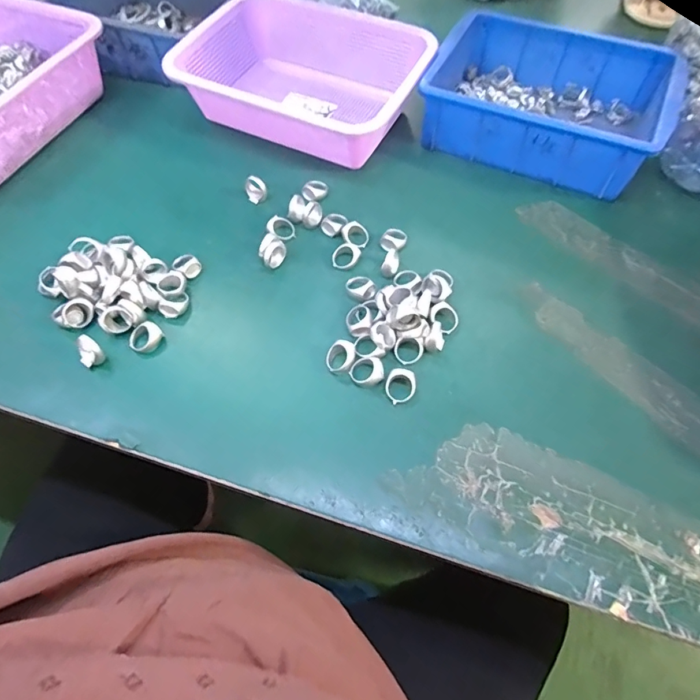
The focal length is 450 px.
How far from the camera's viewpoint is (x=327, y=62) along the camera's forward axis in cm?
56.5

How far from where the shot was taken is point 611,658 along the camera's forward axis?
0.873 metres

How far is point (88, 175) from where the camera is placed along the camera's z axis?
49.7 centimetres

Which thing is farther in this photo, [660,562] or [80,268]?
[80,268]

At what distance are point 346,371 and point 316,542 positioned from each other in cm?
74.7

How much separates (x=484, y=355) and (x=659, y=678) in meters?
0.887

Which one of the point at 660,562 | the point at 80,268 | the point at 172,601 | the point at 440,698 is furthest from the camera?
the point at 440,698

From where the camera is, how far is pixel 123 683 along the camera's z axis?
0.164 metres

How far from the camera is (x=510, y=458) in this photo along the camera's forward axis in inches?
13.54

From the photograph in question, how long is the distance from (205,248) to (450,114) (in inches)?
11.40

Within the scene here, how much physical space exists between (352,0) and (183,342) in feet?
1.781

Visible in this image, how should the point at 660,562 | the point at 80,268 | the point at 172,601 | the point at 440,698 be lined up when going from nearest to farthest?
the point at 172,601 → the point at 660,562 → the point at 80,268 → the point at 440,698

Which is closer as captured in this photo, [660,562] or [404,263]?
[660,562]

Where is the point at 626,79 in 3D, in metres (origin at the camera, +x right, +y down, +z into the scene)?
(0.313, -0.306, 0.510)

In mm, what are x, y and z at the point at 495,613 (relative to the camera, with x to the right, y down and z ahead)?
(163, 295, 505)

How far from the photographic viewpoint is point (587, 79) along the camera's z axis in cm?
52.2

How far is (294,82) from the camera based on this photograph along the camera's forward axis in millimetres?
571

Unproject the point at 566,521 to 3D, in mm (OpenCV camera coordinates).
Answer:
(154, 122, 320)

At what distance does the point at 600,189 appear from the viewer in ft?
1.519

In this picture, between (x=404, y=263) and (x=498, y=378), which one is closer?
(x=498, y=378)

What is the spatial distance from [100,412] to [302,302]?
0.636 feet

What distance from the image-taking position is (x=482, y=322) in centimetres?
40.4

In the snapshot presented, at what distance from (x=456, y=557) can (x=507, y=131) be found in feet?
1.330
